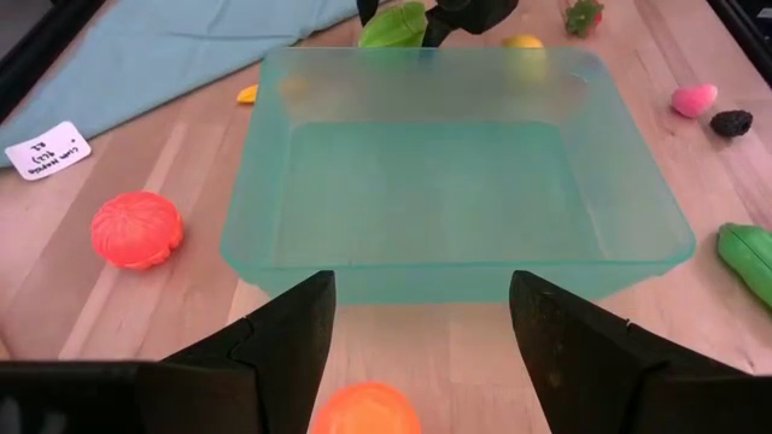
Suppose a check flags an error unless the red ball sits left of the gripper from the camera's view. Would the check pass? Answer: yes
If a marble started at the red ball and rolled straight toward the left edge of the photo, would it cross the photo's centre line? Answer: no
